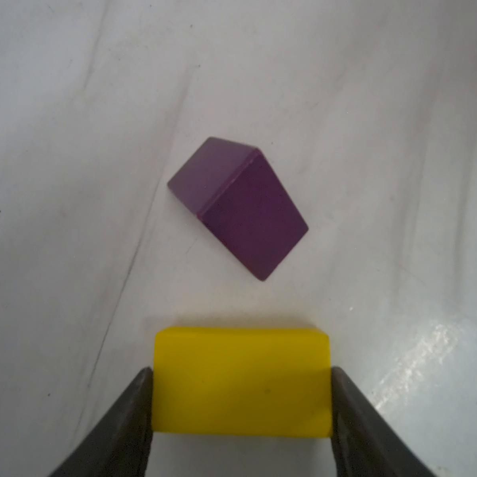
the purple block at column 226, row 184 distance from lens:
8.6 centimeters
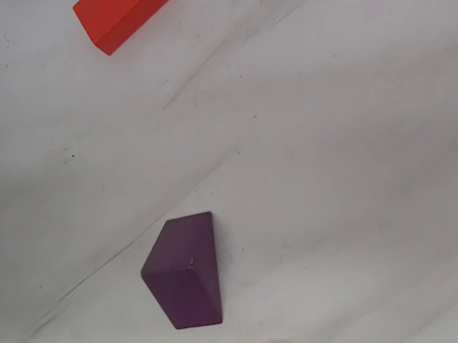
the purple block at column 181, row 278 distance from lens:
20.7 centimeters
